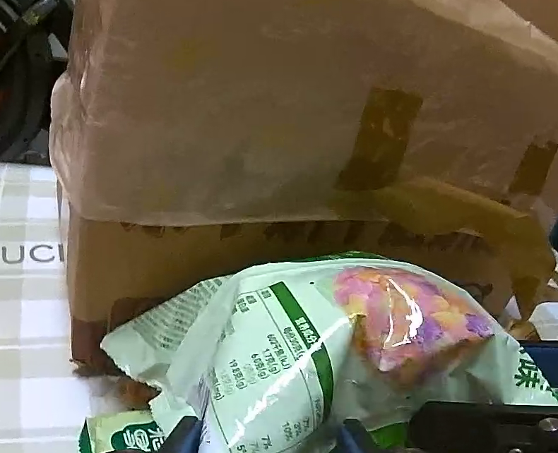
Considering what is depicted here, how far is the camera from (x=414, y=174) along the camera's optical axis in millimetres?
258

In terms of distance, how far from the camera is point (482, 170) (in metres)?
0.27

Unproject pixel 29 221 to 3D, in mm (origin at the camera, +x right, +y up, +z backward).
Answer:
(-175, 8, -351)

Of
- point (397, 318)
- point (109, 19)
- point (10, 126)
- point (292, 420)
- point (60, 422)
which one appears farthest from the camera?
point (10, 126)

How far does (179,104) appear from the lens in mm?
216

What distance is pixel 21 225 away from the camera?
1.129 ft

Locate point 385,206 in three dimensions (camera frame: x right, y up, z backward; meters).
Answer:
(0.051, 0.010, -0.258)

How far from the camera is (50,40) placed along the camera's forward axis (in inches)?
43.26

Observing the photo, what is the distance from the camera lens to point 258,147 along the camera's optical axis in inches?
9.18

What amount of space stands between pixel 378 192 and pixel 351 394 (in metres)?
0.14

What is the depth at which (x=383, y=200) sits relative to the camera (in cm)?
25.7

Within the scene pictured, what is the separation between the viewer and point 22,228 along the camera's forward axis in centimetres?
34.2

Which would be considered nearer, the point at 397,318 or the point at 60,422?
the point at 397,318

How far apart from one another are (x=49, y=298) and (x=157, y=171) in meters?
0.12

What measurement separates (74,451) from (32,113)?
113.1 cm

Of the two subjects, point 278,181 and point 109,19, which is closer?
point 109,19

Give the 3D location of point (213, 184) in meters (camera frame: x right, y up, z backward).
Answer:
(-0.028, 0.019, -0.234)

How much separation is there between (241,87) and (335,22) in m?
0.05

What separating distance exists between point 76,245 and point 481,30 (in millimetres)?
214

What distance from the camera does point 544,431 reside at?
0.385 feet

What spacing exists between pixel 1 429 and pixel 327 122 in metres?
0.20

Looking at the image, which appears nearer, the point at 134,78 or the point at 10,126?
the point at 134,78

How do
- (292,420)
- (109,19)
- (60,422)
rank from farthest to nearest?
(60,422) → (109,19) → (292,420)
